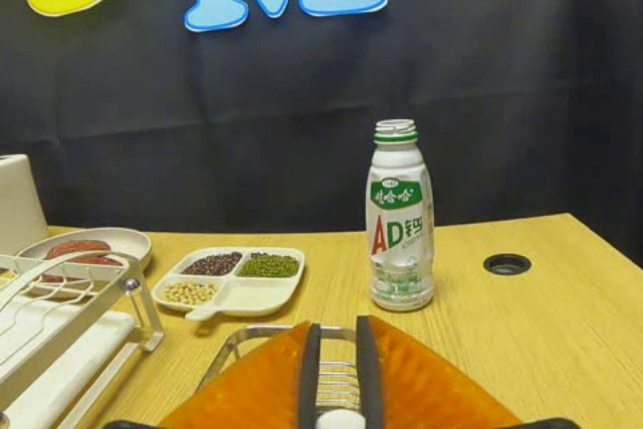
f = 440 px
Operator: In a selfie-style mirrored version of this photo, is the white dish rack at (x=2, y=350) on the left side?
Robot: No
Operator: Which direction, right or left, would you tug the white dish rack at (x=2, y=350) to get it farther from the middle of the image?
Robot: Left
